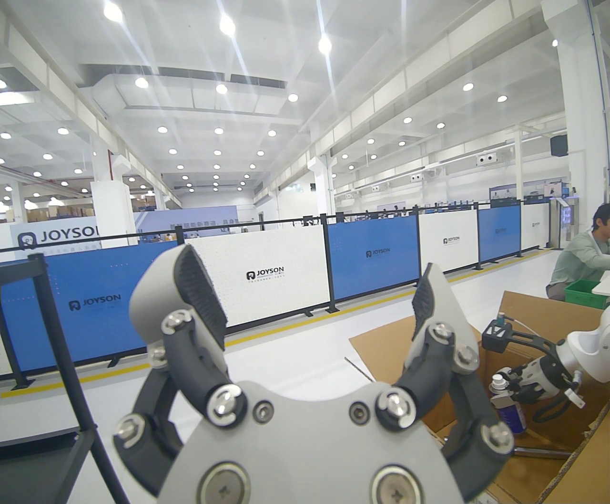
How far back from the lens is pixel <300, 298>, in meters?
approx. 2.59m

Where along the depth axis is pixel <489, 221>, counting from the camera, in meters?
approx. 3.64m

From where this photo was taken, how far away is pixel <397, 89>, in meters?
approx. 5.92m

How much depth separates pixel <346, 246> from pixel <429, 152>, in meters?
approx. 4.71m

Find the depth of pixel <236, 193>. Give it in meters.
approx. 7.81m

In the actual world, pixel <429, 152> is how far from pixel <121, 43>, in meters?
approx. 8.37m

